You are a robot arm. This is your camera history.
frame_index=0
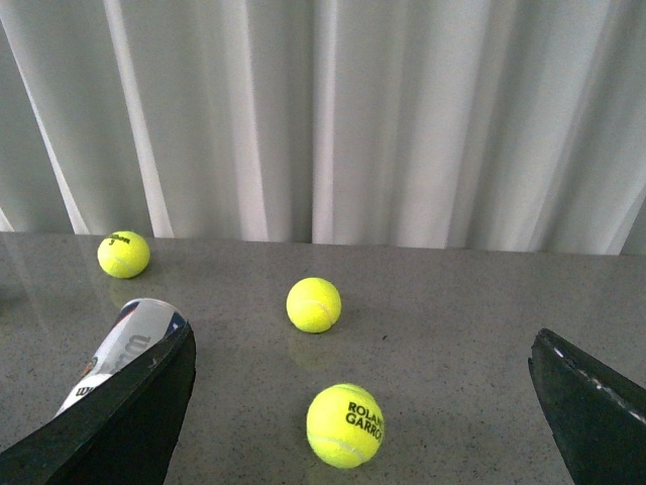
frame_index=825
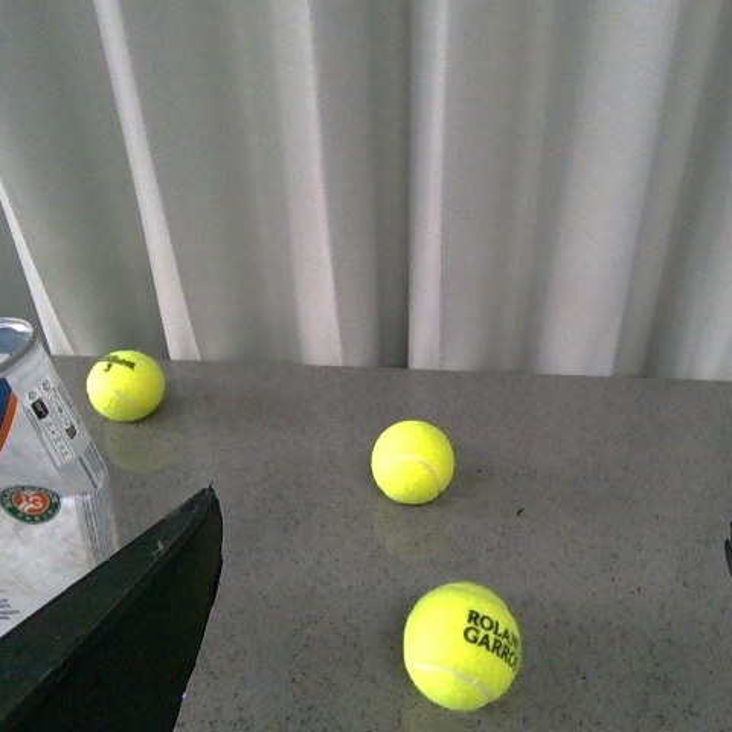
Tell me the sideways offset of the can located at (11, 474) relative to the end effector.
Best guess: 7.0 inches to the left.
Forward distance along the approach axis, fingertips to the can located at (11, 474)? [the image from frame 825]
4.7 inches along the approach axis.
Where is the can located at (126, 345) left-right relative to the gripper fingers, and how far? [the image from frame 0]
7.5 inches to the left or so.
